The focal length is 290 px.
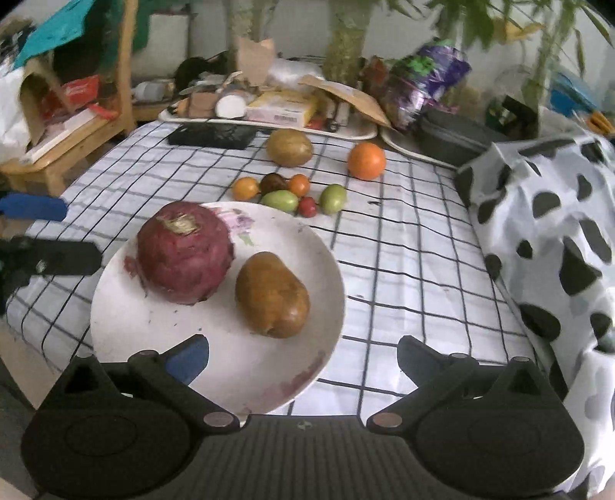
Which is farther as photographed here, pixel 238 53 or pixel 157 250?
pixel 238 53

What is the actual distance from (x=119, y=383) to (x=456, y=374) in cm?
10.2

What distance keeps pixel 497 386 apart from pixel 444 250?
263 millimetres

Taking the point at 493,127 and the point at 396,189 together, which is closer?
the point at 396,189

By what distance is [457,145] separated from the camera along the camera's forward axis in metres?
0.37

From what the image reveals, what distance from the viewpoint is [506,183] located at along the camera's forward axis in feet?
1.01

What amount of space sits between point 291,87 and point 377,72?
0.40m

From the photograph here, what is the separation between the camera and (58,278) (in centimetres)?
22.5

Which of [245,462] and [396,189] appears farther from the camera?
[396,189]

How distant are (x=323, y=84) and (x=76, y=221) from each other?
16.74 inches

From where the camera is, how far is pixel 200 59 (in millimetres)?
751

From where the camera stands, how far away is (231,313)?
0.22 metres

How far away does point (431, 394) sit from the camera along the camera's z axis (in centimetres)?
6.5

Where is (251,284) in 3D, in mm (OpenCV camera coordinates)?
(-37, 12, 199)

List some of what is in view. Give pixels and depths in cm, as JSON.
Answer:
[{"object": "brown round fruit", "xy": [289, 147], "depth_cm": 34.5}, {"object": "big red-purple round vegetable", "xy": [185, 250], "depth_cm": 18.0}, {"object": "wooden chair", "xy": [96, 127], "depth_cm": 60.6}, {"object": "orange", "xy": [366, 160], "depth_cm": 34.3}, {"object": "brown pear", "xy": [273, 296], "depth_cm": 19.1}, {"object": "white flowered plate", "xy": [238, 369], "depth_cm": 19.3}]

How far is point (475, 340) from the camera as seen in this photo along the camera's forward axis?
8.80 inches

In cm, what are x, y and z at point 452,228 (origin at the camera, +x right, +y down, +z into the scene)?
(18.5, -4.9, 32.4)

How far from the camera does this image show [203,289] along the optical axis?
0.646 ft
